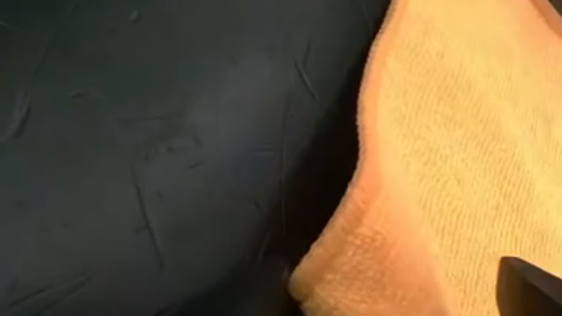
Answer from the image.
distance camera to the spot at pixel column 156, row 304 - 0.090 meters
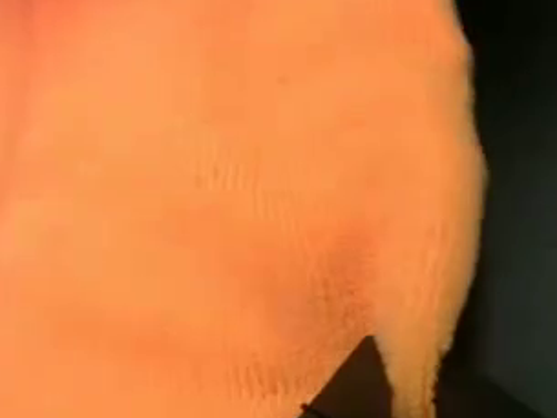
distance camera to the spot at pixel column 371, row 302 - 0.114 meters
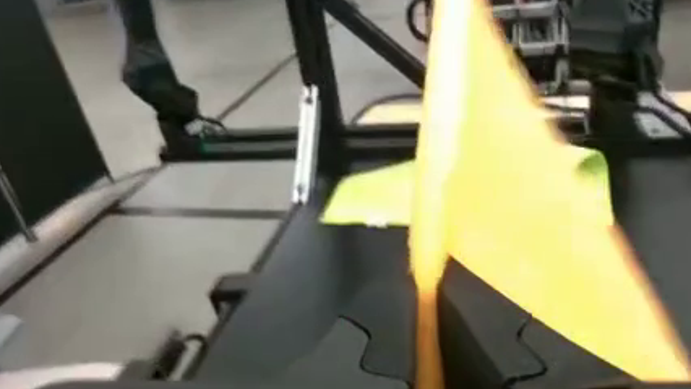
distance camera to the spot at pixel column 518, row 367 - 0.060 meters
